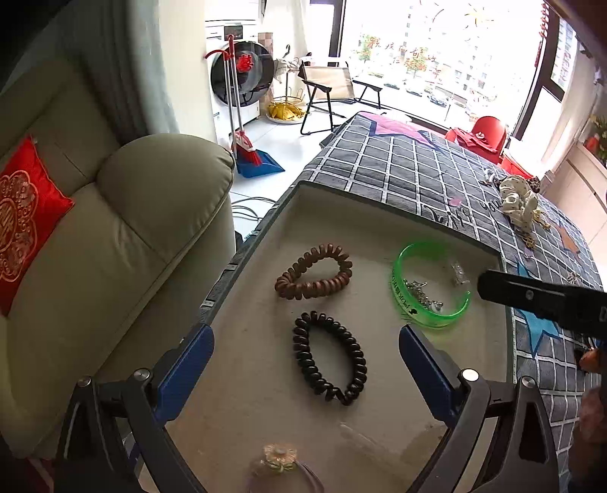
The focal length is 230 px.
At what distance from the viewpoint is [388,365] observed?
5.62 inches

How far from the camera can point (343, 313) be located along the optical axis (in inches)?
6.46

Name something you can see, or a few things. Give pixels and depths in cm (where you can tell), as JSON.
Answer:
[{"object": "tray", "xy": [342, 212], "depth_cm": 20.5}, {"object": "big window", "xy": [436, 57]}]

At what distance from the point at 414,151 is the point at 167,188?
43.7 centimetres

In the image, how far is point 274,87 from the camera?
152.1 centimetres

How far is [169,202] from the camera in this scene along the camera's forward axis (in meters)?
0.336

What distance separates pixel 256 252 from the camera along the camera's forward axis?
16.4cm

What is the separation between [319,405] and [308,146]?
5.040 ft

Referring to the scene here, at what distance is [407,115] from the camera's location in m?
1.604

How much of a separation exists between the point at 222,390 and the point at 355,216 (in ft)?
0.566

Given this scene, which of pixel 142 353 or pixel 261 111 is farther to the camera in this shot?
pixel 261 111

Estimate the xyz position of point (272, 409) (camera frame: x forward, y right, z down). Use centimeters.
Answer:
(12.2, -2.1, 9.2)

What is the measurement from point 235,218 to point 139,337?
2.424 feet

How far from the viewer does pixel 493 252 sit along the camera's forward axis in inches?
6.77

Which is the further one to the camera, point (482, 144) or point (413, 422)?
point (482, 144)

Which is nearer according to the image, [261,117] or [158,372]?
[158,372]

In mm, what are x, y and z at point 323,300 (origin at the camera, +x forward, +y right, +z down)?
(169, 13, 30)

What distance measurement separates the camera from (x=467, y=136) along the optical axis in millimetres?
1186
